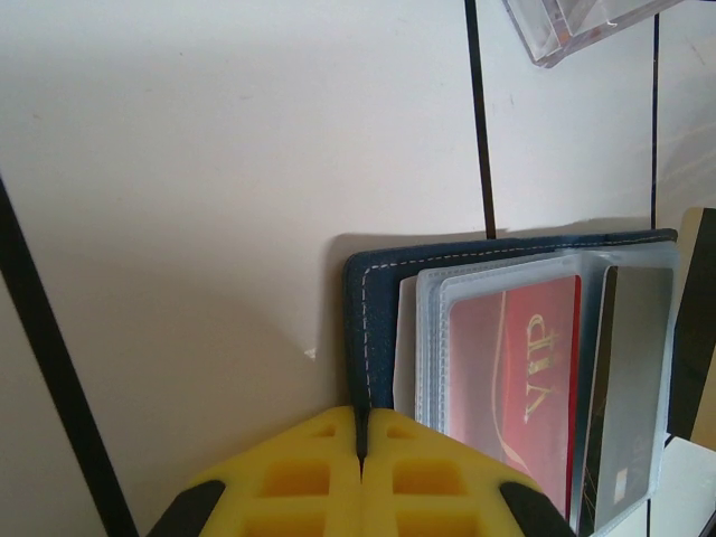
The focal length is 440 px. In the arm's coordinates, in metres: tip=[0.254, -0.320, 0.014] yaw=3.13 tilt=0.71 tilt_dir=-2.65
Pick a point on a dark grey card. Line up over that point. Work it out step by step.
Dark grey card: pixel (629, 380)
Where the gripper would land: (346, 421)
Offset right in the image: about 0.104 m
Offset up in the image: about -0.010 m, ignoring height (the point only appears above the landing spot because of the viewpoint)
Image right, in the arm's axes = (cos(yaw), sin(yaw)) = (cos(3.13), sin(3.13)) = (-1.000, 0.012)
Image up, in the arm's axes = (-sin(yaw), cos(yaw)) = (-0.012, -1.000)
Move = offset right * image right + offset up * image up = 0.104 * (-1.000, 0.012) + (-0.010) * (-0.012, -1.000) = (-0.104, 0.011) m
Goal = tip + move = (0.254, -0.320) + (-0.104, 0.011) = (0.150, -0.309) m
Distance to move = sqrt((-0.104)^2 + 0.011^2) = 0.105 m
Lined up already (within 0.02 m)? 0.105 >= 0.02, so no
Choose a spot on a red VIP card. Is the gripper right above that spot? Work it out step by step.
Red VIP card: pixel (509, 369)
Where the gripper would land: (346, 421)
Offset right in the image: about 0.040 m
Offset up in the image: about 0.007 m
Image right, in the arm's axes = (cos(yaw), sin(yaw)) = (cos(3.13), sin(3.13)) = (-1.000, 0.012)
Image up, in the arm's axes = (-sin(yaw), cos(yaw)) = (-0.012, -1.000)
Move = offset right * image right + offset up * image up = 0.040 * (-1.000, 0.012) + 0.007 * (-0.012, -1.000) = (-0.040, -0.007) m
Goal = tip + move = (0.254, -0.320) + (-0.040, -0.007) = (0.214, -0.327) m
Distance to move = sqrt((-0.040)^2 + (-0.007)^2) = 0.041 m
Lined up (within 0.02 m)? 0.041 >= 0.02, so no
